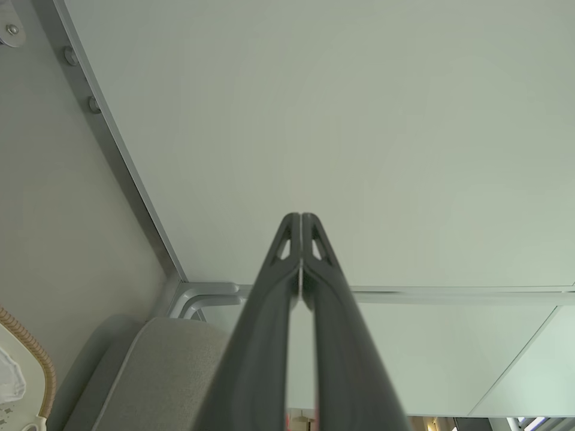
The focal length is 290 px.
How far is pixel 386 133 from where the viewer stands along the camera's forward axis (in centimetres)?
54.4

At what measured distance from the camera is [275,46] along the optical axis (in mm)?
476

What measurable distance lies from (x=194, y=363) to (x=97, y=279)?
0.961 ft

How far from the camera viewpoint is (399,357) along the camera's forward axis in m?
1.049

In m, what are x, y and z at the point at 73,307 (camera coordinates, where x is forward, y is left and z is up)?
(0.593, 0.433, -0.188)

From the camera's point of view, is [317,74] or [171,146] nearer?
[317,74]

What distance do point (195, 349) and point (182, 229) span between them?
0.991 feet

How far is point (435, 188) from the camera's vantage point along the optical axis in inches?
23.78

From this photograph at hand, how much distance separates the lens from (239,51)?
19.13 inches

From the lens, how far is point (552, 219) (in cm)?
61.2

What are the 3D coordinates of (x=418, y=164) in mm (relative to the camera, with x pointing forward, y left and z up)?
(575, -264, 102)

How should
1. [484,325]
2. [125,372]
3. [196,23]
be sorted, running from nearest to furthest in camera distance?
[196,23] < [125,372] < [484,325]

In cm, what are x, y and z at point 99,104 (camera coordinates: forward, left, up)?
(57.4, 37.8, 22.4)

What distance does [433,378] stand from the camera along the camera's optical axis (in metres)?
1.109

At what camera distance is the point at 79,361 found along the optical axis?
1.977 ft

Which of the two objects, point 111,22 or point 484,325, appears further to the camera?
point 484,325

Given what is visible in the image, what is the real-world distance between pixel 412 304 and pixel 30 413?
0.853 metres

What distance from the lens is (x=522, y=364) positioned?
97.3cm

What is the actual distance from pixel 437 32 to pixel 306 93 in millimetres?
225

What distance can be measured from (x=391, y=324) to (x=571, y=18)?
2.764 ft

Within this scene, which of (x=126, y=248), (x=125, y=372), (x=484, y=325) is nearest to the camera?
(x=125, y=372)

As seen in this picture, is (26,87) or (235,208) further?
(235,208)

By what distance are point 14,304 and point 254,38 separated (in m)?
0.594
